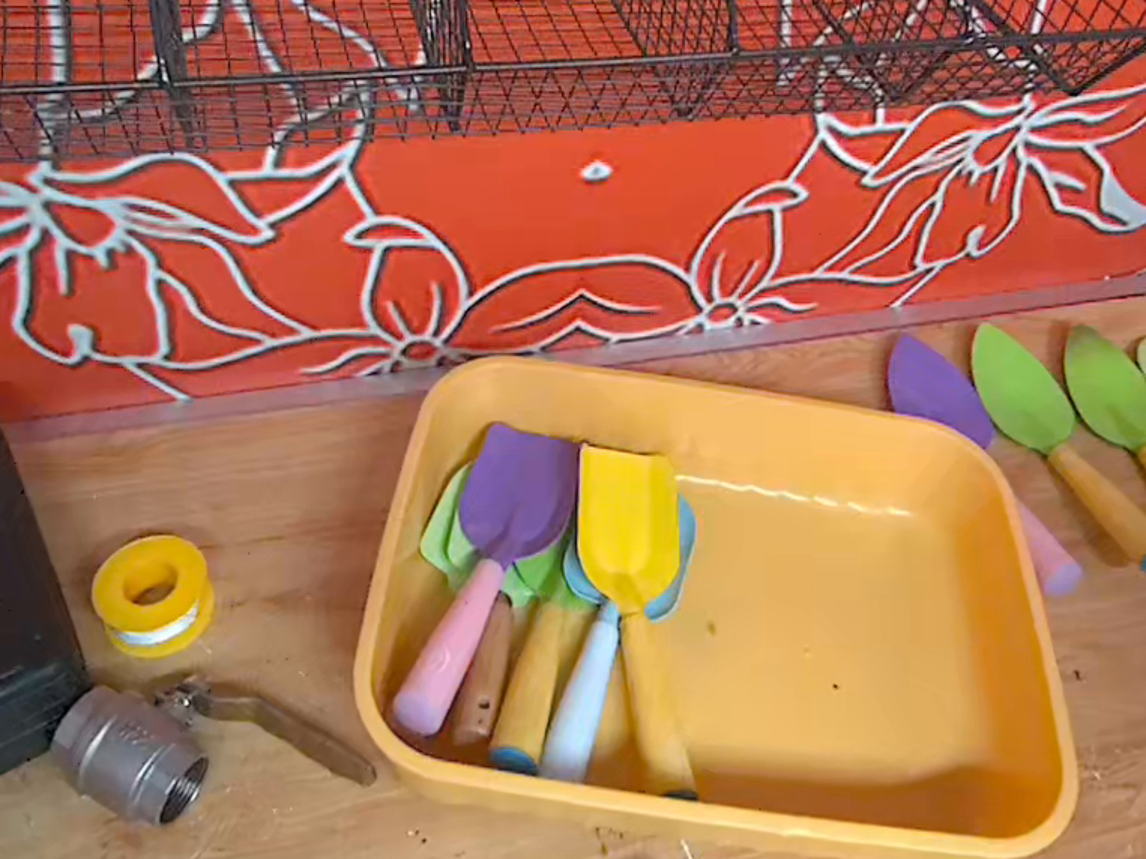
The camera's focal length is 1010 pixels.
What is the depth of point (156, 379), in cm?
66.3
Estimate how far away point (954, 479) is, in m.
0.644
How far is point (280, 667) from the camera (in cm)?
55.1
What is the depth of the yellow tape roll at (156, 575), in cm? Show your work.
Physical span ≈ 6.4 cm
Opposite edges: (138, 538), (168, 656)
Span in pixels = √((168 - 138)² + (656 - 538)²) = 122 px
Depth = focal length · physical span / span in pixels = 1010 · 6.4 / 122 = 53.0 cm
